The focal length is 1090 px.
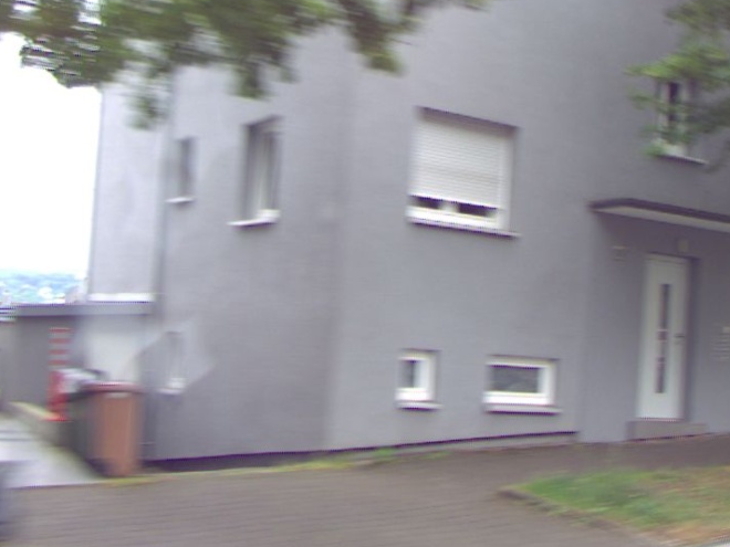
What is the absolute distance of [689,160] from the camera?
47.4 ft

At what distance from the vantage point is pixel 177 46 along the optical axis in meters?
9.46

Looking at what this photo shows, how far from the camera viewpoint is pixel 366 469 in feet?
34.9

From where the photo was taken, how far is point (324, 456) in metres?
11.2

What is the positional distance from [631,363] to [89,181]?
10677mm

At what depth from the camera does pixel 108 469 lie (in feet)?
33.8

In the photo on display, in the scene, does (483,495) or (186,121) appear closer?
(483,495)

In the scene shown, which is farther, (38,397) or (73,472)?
(38,397)

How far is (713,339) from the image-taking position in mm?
14577

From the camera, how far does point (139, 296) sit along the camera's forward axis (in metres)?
15.4

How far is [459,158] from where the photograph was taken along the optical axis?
41.2 feet

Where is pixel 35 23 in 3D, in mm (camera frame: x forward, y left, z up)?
(6909, 2109, 1533)

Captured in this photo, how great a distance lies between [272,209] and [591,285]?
4003 millimetres

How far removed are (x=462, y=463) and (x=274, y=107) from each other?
4.63m

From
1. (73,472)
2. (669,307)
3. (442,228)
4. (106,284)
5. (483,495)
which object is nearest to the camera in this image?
(483,495)

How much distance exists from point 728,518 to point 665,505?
48cm

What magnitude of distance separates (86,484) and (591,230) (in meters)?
6.88

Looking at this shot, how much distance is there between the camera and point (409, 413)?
1192 cm

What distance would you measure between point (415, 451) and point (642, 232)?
4386 millimetres

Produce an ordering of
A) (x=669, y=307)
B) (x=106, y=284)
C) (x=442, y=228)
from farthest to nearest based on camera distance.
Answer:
(x=106, y=284) → (x=669, y=307) → (x=442, y=228)

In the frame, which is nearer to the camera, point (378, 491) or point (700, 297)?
point (378, 491)

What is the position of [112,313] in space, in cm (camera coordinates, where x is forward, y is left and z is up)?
(1536, 362, -55)

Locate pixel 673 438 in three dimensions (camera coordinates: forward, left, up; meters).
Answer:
(13.07, -3.65, -1.89)
